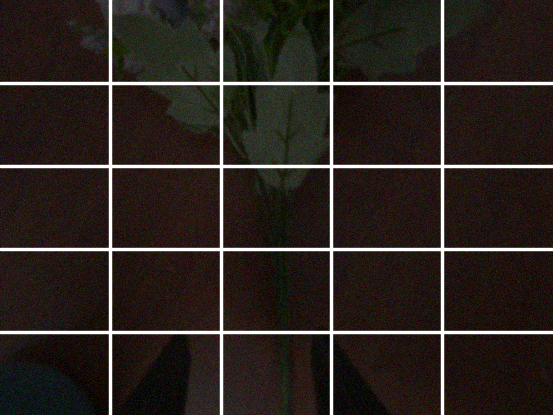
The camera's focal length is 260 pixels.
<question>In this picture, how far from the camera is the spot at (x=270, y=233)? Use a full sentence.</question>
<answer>The z-distance from the camera to the spot at (x=270, y=233) is 150 mm.</answer>
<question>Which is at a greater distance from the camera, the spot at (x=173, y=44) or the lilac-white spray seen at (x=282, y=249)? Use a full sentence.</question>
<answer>From the camera's viewpoint, the farther of the spot at (x=173, y=44) and the lilac-white spray seen at (x=282, y=249) is the lilac-white spray seen at (x=282, y=249).</answer>
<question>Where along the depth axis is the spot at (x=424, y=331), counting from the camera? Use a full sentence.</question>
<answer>In camera coordinates, the spot at (x=424, y=331) has a depth of 150 mm.</answer>
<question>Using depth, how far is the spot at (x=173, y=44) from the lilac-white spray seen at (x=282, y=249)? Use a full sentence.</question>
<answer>From the spot at (x=173, y=44) to the lilac-white spray seen at (x=282, y=249) it is 108 mm.</answer>
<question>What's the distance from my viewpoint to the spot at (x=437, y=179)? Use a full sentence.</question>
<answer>The depth at the spot at (x=437, y=179) is 162 mm.</answer>
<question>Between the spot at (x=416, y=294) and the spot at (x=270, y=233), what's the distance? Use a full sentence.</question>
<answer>The segment joining the spot at (x=416, y=294) and the spot at (x=270, y=233) has a length of 85 mm.</answer>
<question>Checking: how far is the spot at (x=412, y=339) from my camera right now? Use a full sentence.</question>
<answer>The range from the camera to the spot at (x=412, y=339) is 149 mm.</answer>
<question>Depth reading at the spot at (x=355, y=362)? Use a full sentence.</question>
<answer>The distance from the camera to the spot at (x=355, y=362) is 146 mm.</answer>
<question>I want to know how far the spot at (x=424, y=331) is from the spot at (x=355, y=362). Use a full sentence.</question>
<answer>The distance of the spot at (x=424, y=331) from the spot at (x=355, y=362) is about 40 mm.</answer>
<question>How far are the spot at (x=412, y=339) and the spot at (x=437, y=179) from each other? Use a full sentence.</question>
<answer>In the real scene, the spot at (x=412, y=339) and the spot at (x=437, y=179) are separated by 84 mm, point to point.</answer>
